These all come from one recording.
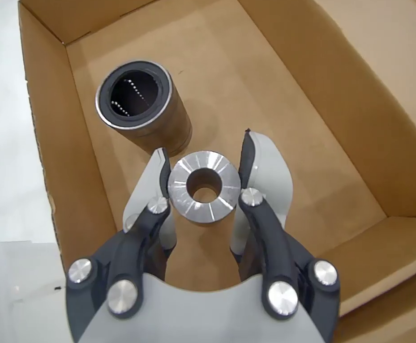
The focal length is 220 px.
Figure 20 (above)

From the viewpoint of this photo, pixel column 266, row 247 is 73 mm away.
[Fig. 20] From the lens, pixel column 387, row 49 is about 121 mm away.
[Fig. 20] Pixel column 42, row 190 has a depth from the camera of 204 mm.
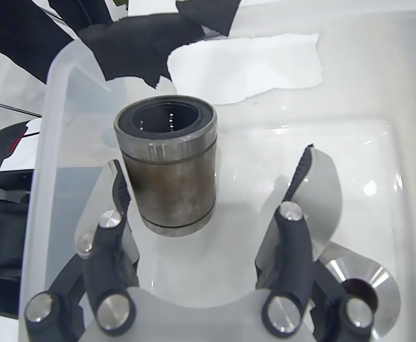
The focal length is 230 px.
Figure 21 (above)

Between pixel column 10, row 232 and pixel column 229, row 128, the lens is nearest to pixel column 229, row 128.
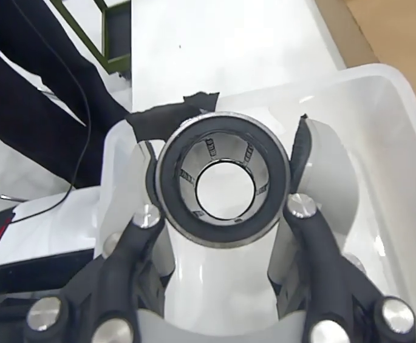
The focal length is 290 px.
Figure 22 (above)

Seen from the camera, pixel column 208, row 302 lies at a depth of 239 mm.
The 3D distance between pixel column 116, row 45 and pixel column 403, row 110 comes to 1167 mm.
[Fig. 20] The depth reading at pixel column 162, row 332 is 55 mm.
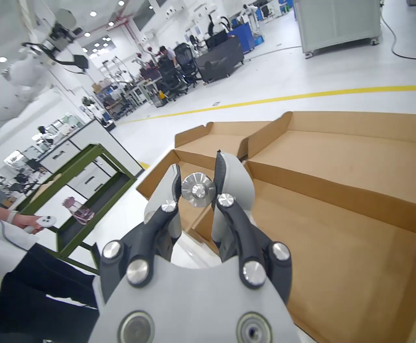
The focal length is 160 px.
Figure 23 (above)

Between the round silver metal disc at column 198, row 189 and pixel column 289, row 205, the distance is 294 mm.
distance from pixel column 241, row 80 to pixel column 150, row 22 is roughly 4882 mm
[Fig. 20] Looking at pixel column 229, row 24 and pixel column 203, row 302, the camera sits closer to pixel column 203, row 302.
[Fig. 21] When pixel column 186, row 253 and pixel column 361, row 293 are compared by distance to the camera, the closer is pixel column 361, row 293.
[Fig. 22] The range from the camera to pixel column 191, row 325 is 236 mm.
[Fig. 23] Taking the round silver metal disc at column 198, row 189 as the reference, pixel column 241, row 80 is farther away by 2258 mm.
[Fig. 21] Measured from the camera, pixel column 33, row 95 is 927 mm away.
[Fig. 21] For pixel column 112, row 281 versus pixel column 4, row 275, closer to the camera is pixel column 112, row 281.
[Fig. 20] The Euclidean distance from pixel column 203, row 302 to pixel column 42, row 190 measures 214 mm.
